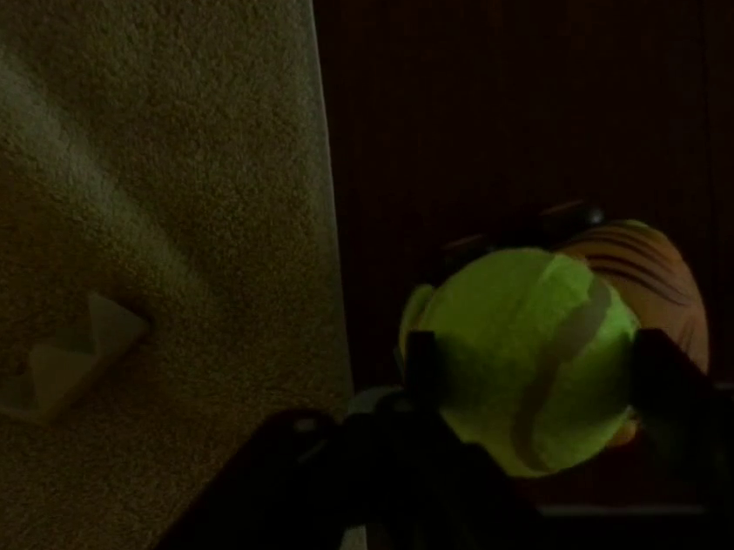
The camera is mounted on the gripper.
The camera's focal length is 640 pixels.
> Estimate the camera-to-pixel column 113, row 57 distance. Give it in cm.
About 26 centimeters
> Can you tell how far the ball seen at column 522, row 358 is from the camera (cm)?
About 15 centimeters
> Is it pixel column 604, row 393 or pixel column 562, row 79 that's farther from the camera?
Pixel column 562, row 79
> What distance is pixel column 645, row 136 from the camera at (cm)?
About 27 centimeters
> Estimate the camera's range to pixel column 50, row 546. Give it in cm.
About 28 centimeters
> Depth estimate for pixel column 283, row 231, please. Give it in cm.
About 27 centimeters
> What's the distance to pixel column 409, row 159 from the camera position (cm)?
About 27 centimeters
